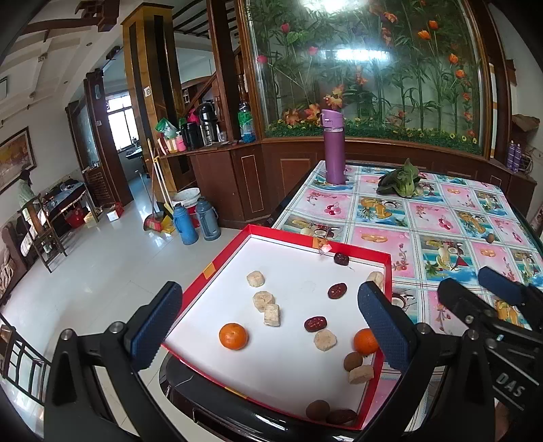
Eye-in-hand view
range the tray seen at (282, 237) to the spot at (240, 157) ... 1.255 meters
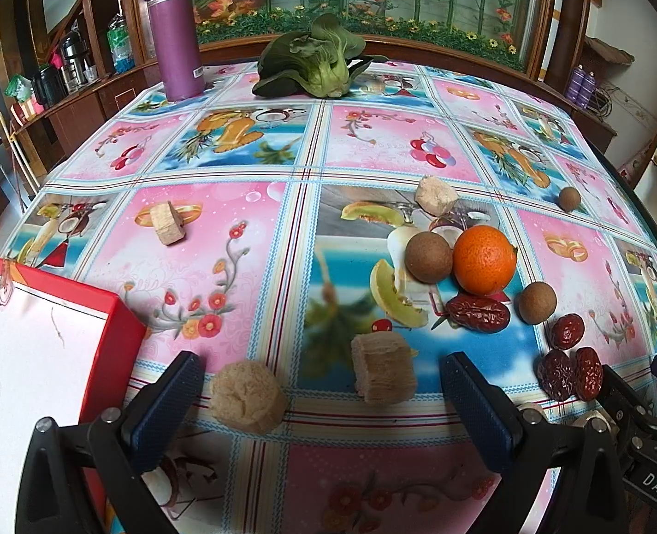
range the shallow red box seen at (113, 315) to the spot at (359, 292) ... 0.110 meters
